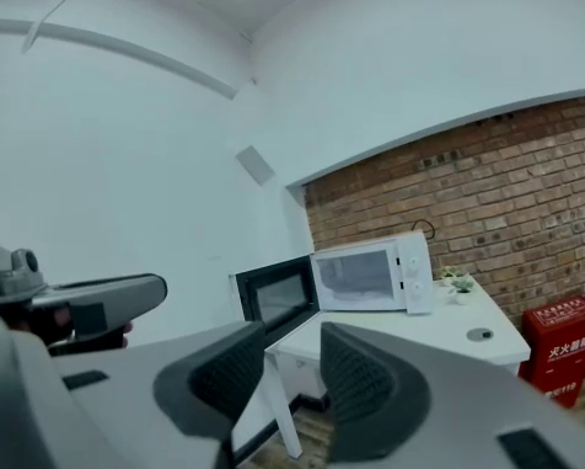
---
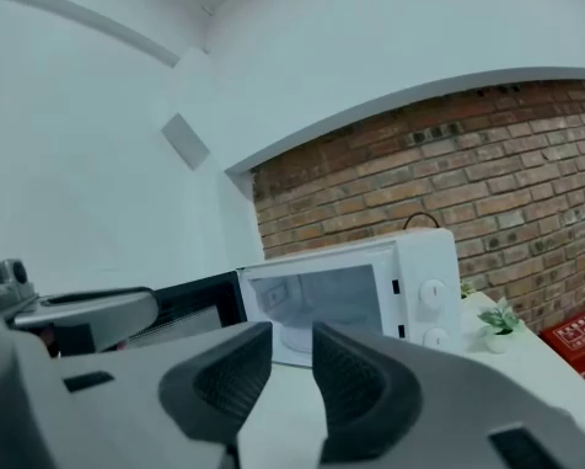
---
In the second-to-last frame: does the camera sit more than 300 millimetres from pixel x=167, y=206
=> yes
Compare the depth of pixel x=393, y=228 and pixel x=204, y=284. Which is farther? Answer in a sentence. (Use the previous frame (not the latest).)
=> Between pixel x=393, y=228 and pixel x=204, y=284, the one lying at greater depth is pixel x=393, y=228.
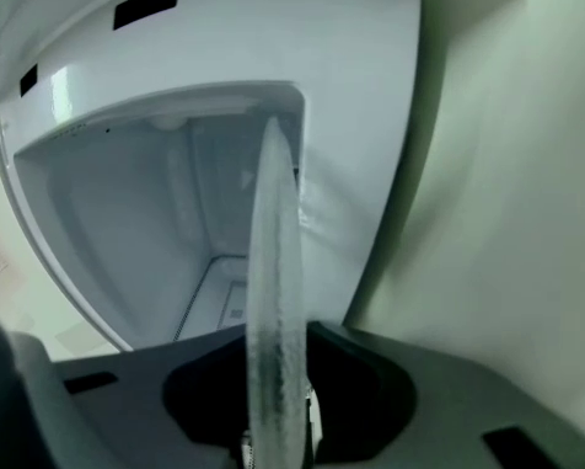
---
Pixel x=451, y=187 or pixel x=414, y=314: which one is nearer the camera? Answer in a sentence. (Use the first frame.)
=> Of pixel x=451, y=187 and pixel x=414, y=314, the one in front from the camera's view is pixel x=414, y=314.
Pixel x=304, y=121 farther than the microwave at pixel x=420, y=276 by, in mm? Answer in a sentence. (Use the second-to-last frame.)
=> Pixel x=304, y=121 sits deeper in the scene than the microwave at pixel x=420, y=276, by 356 millimetres.
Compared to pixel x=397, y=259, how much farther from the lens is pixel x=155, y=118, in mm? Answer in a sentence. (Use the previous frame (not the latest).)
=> The offset in depth of pixel x=155, y=118 relative to pixel x=397, y=259 is 385 millimetres.
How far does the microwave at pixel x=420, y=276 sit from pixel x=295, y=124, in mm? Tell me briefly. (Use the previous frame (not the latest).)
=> Straight-line distance, pixel x=295, y=124 to the microwave at pixel x=420, y=276: 599 millimetres.
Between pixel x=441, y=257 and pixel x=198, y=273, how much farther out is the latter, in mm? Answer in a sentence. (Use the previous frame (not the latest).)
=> The extra depth of pixel x=198, y=273 over pixel x=441, y=257 is 498 millimetres.
